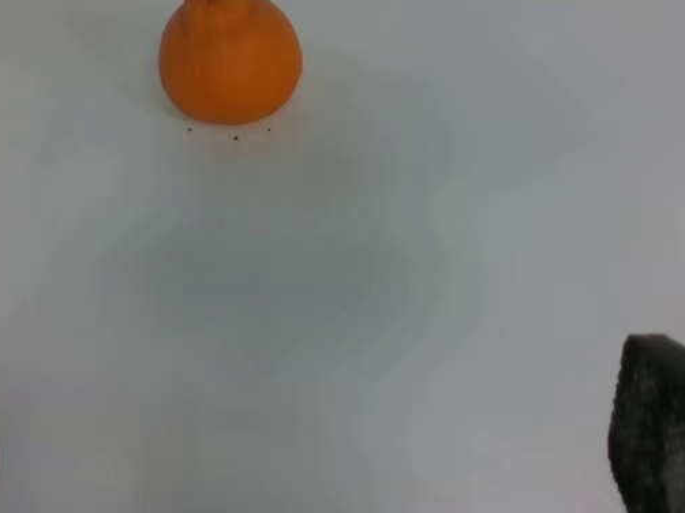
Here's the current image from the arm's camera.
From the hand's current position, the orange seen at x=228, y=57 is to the left.
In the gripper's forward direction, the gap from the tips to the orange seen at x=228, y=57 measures 0.340 metres.
